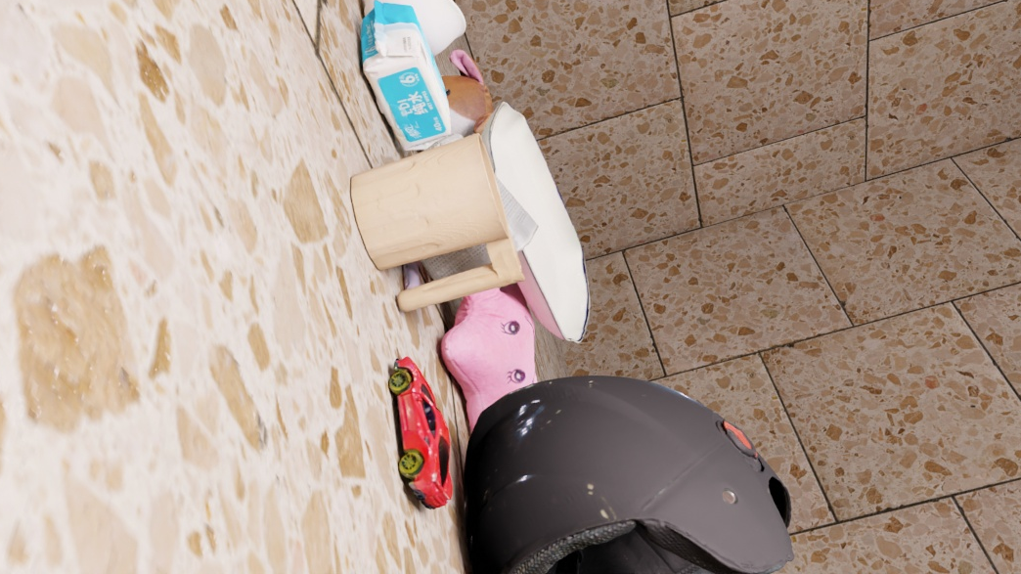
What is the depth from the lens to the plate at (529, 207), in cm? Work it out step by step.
Edges: (507, 103), (567, 341)
True size across the view ≈ 25.3 cm
Size in the image = √((567 − 507)² + (341 − 103)²) = 245 px
Focal length ≈ 900 px
Distance = focal length × true size ÷ size in the image = 900 × 25.3 ÷ 245 = 92.9 cm
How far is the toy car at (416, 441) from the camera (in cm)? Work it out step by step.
Edges: (411, 359), (428, 508)
True size across the view ≈ 10.3 cm
Size in the image = √((428 − 411)² + (508 − 359)²) = 150 px
Distance = focal length × true size ÷ size in the image = 900 × 10.3 ÷ 150 = 61.8 cm
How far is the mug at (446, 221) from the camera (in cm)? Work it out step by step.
Edges: (413, 154), (456, 299)
True size across the view ≈ 11.8 cm
Size in the image = √((456 − 413)² + (299 − 154)²) = 151 px
Distance = focal length × true size ÷ size in the image = 900 × 11.8 ÷ 151 = 70.3 cm
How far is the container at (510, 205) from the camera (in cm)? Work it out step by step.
Edges: (490, 132), (424, 279)
True size across the view ≈ 14.0 cm
Size in the image = √((490 − 424)² + (279 − 132)²) = 161 px
Distance = focal length × true size ÷ size in the image = 900 × 14.0 ÷ 161 = 78.3 cm
